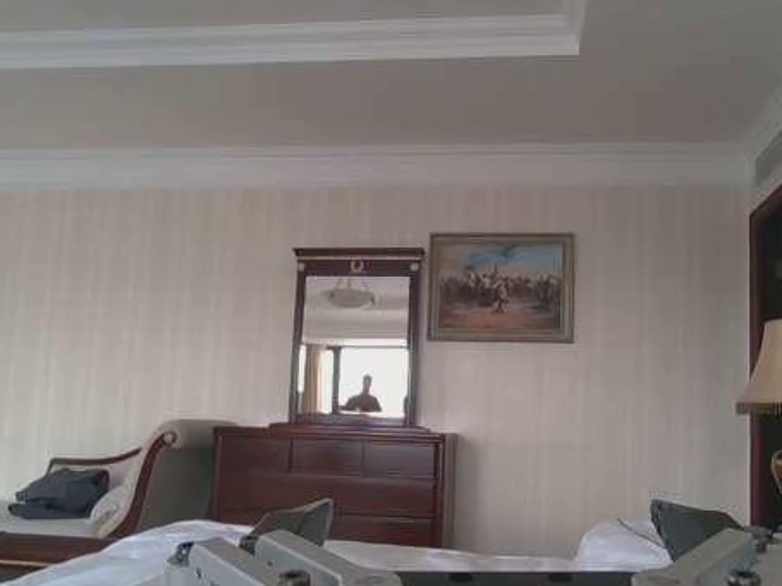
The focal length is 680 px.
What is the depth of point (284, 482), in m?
3.27
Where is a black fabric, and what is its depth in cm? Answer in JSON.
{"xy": [66, 492], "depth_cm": 329.3}
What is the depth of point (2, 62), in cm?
304.3
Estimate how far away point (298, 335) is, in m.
3.78
